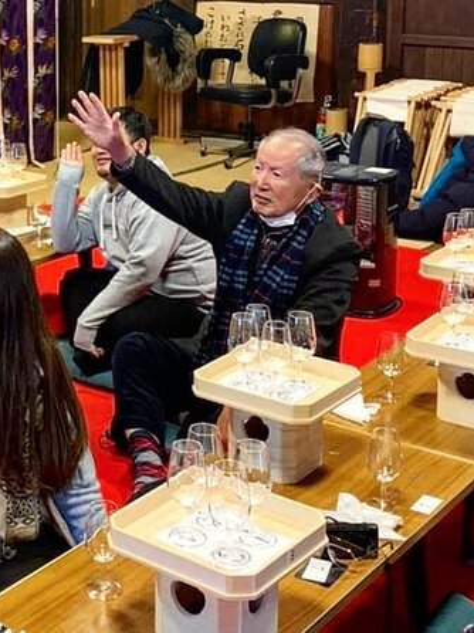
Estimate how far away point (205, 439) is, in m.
2.264
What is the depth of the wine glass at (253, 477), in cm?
219.9
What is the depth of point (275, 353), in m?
2.902
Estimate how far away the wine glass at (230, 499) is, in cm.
218.0
